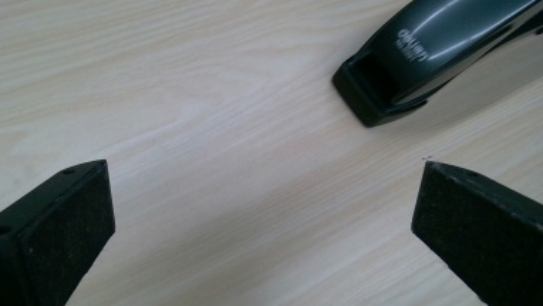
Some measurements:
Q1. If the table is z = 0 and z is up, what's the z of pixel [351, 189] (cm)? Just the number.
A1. 0.0

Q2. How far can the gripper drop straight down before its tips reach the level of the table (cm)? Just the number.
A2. 7.2

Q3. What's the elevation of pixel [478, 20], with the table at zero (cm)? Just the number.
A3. 6.0

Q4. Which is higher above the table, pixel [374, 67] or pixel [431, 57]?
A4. pixel [431, 57]

